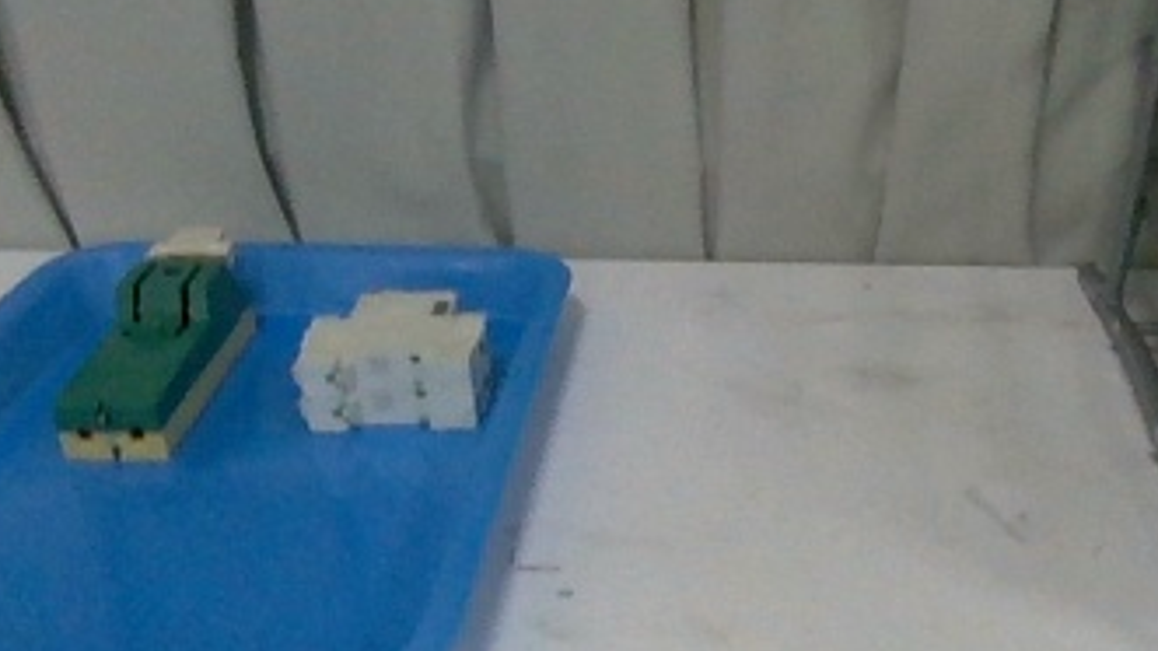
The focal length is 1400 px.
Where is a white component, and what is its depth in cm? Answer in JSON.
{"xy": [407, 358], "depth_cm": 60.2}
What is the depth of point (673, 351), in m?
0.685
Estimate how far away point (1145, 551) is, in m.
0.552
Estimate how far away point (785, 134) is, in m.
0.711
